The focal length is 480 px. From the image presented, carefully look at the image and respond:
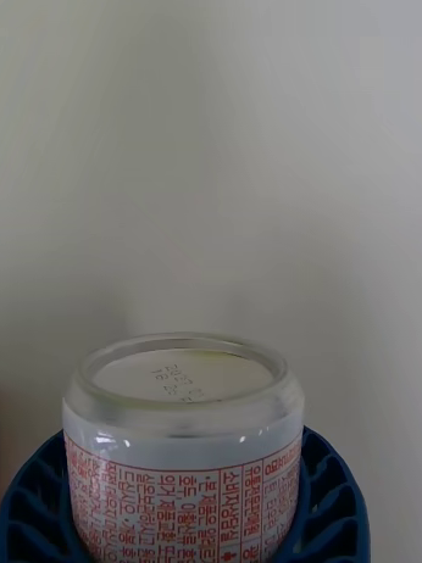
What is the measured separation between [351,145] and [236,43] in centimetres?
5.3

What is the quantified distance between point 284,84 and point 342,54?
0.023 m

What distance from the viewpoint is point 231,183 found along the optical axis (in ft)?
0.530

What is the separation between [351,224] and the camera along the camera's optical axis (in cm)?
16.4

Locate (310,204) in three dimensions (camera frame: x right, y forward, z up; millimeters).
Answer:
(33, 164, 26)

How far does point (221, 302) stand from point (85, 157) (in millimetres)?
67

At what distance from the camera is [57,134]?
15.8 centimetres

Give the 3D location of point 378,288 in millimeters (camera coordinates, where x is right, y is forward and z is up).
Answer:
(56, 165, -2)

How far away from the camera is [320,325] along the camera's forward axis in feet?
0.536

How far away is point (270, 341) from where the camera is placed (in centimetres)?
16.2

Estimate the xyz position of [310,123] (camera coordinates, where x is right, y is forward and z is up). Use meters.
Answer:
(0.034, 0.164, 0.054)

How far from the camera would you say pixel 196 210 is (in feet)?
0.528

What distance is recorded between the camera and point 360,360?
0.539ft

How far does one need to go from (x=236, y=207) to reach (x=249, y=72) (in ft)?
0.154

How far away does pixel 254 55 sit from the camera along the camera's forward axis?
0.163m

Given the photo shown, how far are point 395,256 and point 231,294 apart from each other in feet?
0.189

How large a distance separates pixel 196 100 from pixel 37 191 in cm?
6.2

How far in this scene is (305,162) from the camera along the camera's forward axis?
164mm
